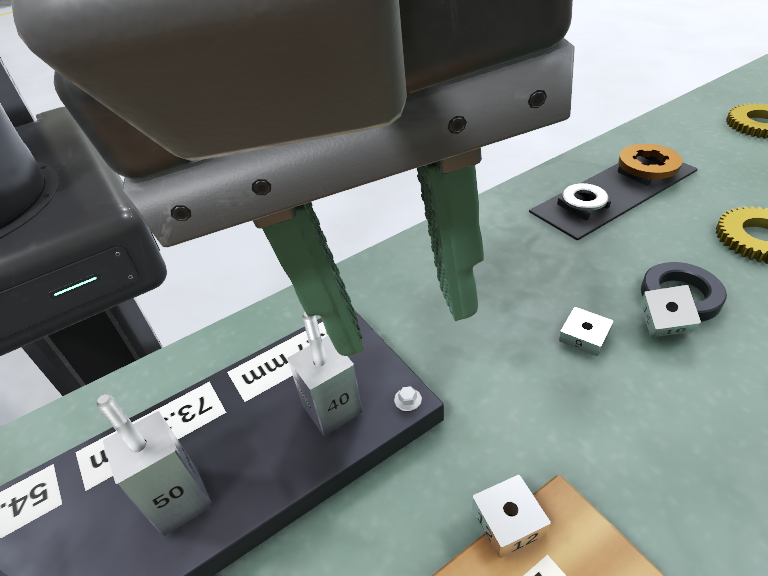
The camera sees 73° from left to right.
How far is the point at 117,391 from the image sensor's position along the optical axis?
322mm

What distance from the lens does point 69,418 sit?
0.310 meters

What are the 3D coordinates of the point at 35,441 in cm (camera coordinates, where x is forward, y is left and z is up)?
(30.0, 20.0, -8.8)

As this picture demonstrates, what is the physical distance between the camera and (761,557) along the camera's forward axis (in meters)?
0.226

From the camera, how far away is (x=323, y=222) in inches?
68.92

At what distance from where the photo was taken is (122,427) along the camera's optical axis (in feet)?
0.665

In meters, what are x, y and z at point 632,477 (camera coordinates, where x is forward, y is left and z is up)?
(0.257, -0.122, -0.093)

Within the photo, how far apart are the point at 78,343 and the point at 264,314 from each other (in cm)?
54.6

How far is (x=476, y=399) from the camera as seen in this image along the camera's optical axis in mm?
297

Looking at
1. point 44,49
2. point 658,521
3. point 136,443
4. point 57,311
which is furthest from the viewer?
point 57,311

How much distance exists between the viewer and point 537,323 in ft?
1.099

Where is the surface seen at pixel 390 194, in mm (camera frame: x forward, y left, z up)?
(1842, -23, 329)

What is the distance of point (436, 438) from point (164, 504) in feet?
0.444

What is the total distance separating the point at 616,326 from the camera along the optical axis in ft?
1.076

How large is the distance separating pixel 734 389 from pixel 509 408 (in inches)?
4.87

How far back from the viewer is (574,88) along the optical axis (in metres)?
2.355

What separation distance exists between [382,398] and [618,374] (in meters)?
0.138

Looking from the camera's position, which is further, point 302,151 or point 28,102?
point 28,102

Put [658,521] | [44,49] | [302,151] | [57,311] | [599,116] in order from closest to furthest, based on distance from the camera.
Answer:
[44,49], [302,151], [658,521], [57,311], [599,116]

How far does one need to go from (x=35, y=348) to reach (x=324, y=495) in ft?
2.190

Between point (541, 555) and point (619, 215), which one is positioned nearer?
point (541, 555)

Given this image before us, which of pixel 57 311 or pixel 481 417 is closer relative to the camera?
pixel 481 417

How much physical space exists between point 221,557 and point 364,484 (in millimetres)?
73
